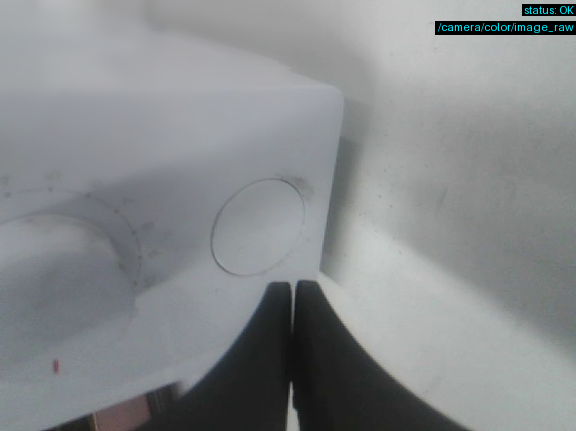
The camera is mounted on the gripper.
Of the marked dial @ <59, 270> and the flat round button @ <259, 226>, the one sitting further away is the flat round button.
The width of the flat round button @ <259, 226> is 3.5 cm.
